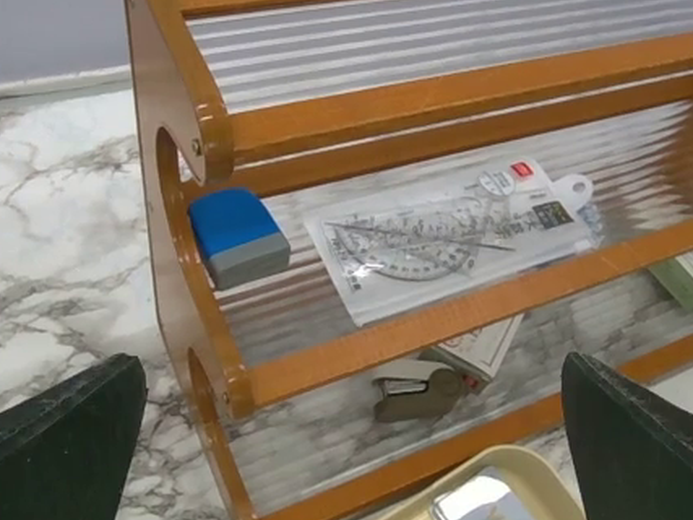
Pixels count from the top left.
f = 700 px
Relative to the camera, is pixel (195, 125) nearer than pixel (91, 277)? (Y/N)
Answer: Y
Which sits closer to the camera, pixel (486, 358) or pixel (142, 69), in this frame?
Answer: pixel (142, 69)
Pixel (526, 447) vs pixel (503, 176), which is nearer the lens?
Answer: pixel (503, 176)
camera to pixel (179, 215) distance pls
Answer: around 36.5cm
